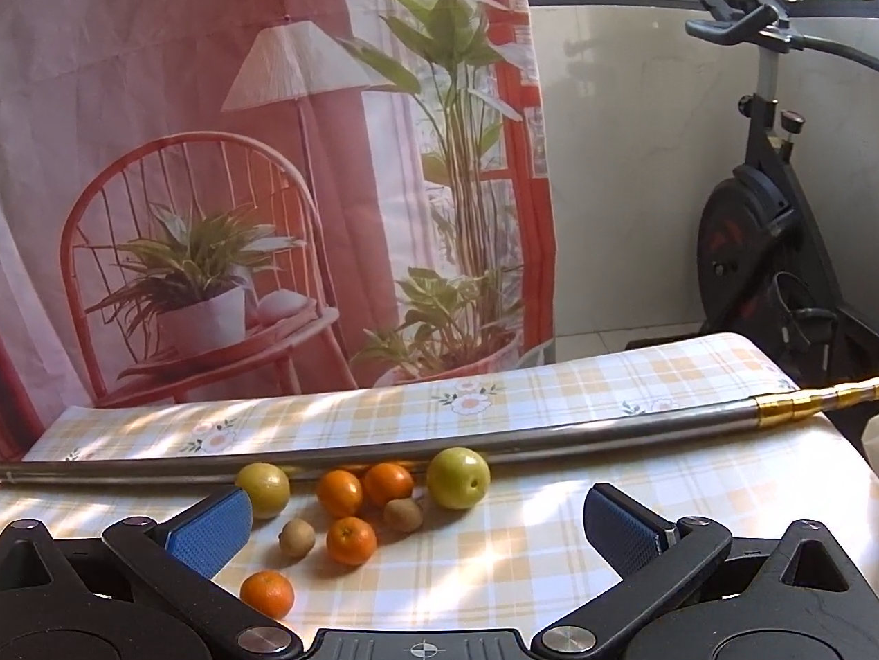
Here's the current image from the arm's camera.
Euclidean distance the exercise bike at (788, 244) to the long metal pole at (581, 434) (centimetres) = 84.2
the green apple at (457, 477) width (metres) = 0.048
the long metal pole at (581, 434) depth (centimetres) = 40.6
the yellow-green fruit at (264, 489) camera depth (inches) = 15.6
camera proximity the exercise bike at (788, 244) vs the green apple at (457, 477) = green apple
